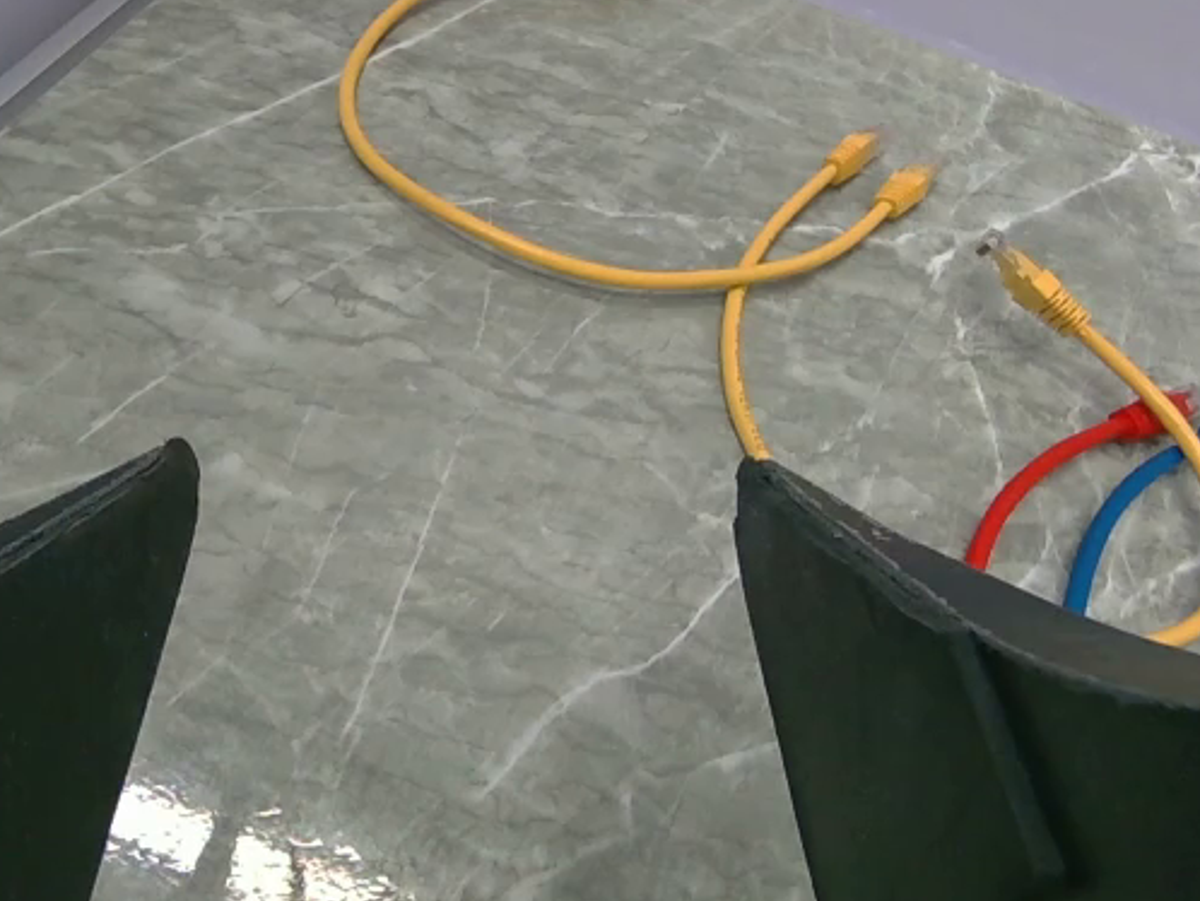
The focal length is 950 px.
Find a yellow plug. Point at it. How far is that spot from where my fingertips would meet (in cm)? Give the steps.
Where the fingertips would meet: at (462, 475), depth ≈ 14.9 cm
Yellow plug: at (1037, 285), depth ≈ 31.5 cm
Forward = object depth - fingertip depth = 31.5 - 14.9 = 16.6 cm
Right of the fingertips ≈ 18.6 cm
Down from the fingertips ≈ -4.4 cm
Straight-line distance = sqrt(forward^2 + right^2 + down^2) = sqrt(16.6^2 + 18.6^2 + (-4.4)^2) = 25.3 cm
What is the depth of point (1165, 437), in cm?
32.2
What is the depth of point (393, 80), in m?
0.36
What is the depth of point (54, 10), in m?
0.39
